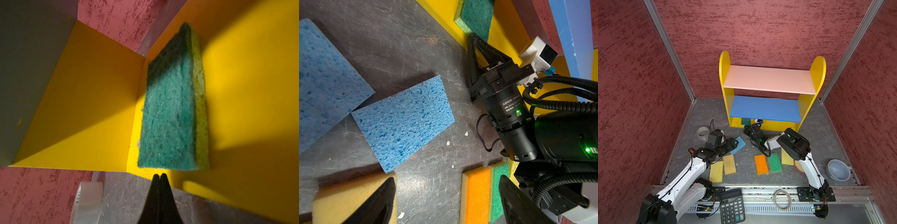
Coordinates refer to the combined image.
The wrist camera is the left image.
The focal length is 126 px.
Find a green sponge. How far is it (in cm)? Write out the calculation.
Position in the image: (169, 116)
Edges: (173, 170), (183, 22)
Size in pixels = sqrt((183 - 173)^2 + (170 - 22)^2) = 148 px
Actual size ≈ 11.5 cm
Distance = focal length * actual size / size in pixels = 126 * 11.5 / 148 = 9.8 cm
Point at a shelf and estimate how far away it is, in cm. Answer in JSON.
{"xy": [262, 87], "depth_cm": 6.5}
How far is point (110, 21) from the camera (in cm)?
34.1
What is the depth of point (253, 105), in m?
0.066
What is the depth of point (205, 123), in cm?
8.3
